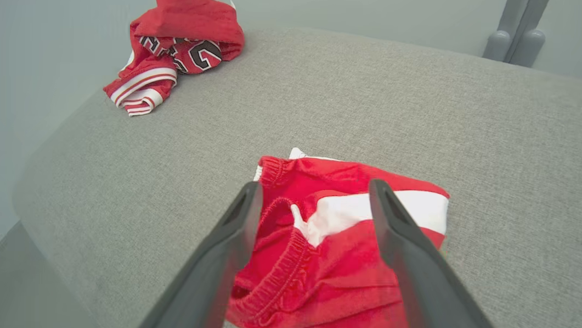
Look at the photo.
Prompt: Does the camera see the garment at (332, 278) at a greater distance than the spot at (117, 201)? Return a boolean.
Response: false

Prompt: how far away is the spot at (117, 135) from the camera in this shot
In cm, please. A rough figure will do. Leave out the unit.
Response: 39

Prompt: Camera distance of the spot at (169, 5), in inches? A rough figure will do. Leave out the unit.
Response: 13

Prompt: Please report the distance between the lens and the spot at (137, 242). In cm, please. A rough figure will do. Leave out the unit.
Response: 29

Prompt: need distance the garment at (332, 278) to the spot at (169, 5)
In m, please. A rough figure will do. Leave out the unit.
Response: 0.36

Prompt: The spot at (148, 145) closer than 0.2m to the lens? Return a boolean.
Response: false

